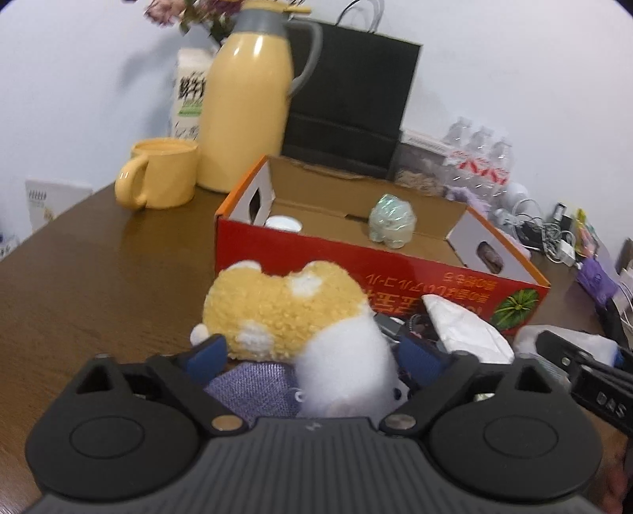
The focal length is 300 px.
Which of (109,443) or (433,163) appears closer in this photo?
(109,443)

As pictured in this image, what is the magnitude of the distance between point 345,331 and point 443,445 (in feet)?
0.35

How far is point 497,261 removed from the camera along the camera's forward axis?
33.1 centimetres

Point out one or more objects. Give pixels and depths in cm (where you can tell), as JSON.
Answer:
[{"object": "white lid", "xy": [283, 223]}, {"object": "purple cloth", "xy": [253, 387]}, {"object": "red cardboard box", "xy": [395, 276], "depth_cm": 22.3}, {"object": "yellow mug", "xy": [162, 178], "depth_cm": 32.6}, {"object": "yellow thermos", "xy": [245, 99], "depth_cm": 35.9}]

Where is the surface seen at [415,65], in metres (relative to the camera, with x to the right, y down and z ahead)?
(0.184, -0.362, 0.428)

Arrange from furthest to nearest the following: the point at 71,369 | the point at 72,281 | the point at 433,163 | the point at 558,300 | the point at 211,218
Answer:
the point at 433,163
the point at 558,300
the point at 211,218
the point at 72,281
the point at 71,369

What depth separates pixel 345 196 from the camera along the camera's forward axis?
42.2cm

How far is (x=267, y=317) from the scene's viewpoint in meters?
0.16

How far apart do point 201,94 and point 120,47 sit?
0.42m

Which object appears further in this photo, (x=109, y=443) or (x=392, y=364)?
(x=392, y=364)

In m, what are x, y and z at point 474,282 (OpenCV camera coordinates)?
(0.137, 0.016, 0.227)

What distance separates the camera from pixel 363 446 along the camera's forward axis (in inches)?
2.02

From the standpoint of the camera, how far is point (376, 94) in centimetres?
47.3

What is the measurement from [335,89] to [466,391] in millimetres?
546

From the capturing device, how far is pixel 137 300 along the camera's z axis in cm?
20.9

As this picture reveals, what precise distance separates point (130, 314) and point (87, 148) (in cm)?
80.2

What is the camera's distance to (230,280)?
0.17 m

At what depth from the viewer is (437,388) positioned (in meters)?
0.07
